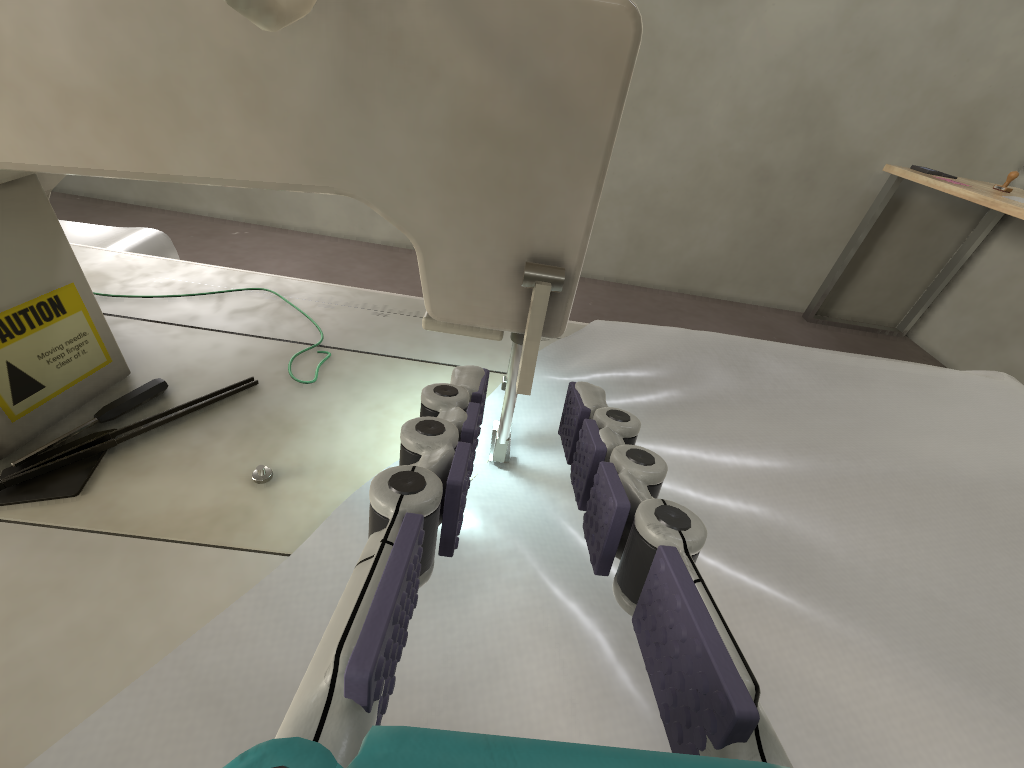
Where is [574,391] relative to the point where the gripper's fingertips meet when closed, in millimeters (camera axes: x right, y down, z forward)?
(17, -11, 6)

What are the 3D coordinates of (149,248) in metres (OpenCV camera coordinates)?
(-0.750, -0.280, 0.904)

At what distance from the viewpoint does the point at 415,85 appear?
5.64 inches

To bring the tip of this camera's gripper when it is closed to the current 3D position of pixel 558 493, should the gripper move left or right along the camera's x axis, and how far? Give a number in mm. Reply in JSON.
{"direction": "right", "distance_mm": 23}

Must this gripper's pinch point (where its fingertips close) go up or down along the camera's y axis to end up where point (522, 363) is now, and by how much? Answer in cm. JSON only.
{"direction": "up", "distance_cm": 2.3}

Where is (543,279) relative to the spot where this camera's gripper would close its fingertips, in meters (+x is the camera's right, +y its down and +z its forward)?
(0.008, -0.055, 0.024)

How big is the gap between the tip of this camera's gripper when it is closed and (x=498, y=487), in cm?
12.2

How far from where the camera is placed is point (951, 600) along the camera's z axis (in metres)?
0.25

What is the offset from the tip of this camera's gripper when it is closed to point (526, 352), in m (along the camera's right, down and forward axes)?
(0.001, -0.027, 0.035)

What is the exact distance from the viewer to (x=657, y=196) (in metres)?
2.21

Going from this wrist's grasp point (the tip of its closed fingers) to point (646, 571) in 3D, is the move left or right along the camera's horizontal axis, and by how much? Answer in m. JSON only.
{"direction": "right", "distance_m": 0.024}

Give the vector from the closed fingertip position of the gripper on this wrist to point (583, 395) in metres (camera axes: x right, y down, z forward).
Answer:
(0.020, -0.010, 0.002)

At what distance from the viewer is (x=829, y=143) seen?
6.671 ft

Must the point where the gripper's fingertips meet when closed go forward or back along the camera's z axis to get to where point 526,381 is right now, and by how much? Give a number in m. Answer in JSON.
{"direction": "forward", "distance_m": 0.039}

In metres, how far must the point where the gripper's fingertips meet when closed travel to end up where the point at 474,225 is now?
0.08

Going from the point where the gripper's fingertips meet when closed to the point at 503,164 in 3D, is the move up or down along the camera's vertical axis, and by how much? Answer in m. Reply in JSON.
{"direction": "up", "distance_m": 0.093}

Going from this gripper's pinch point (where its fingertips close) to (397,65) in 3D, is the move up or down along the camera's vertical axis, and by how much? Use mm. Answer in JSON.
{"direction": "up", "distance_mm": 116}

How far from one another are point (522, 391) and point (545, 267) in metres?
0.05
